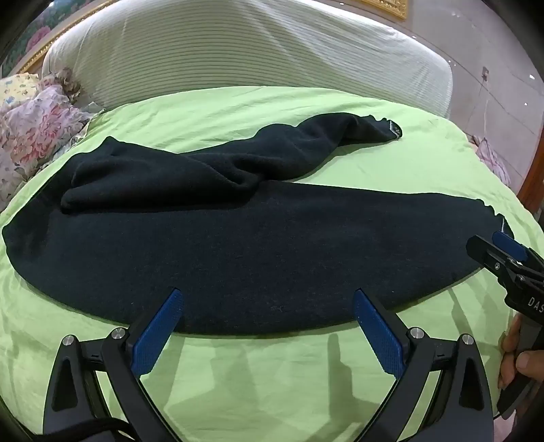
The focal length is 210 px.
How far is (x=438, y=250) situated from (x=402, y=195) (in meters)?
0.082

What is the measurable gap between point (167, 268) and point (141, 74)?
531 millimetres

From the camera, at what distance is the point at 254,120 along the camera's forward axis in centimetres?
33.6

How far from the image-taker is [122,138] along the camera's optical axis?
0.982ft

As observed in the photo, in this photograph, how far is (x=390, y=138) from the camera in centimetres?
32.6

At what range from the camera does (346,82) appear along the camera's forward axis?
454mm

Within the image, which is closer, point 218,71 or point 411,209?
point 411,209

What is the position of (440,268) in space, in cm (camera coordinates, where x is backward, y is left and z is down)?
(-14.3, -16.0, 3.7)

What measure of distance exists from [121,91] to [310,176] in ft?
1.833

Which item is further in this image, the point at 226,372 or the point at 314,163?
the point at 314,163

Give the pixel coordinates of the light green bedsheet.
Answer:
(272, 381)

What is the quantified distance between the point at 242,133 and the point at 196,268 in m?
0.237

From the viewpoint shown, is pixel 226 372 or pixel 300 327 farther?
pixel 300 327

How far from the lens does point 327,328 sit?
0.129m

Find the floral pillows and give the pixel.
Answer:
(31, 133)

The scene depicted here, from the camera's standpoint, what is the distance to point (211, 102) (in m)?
0.374

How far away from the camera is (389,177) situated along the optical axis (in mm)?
242

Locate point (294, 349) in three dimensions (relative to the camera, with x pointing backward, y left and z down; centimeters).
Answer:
(-11.8, -1.8, 7.8)

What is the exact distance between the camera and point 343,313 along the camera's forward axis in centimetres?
13.1
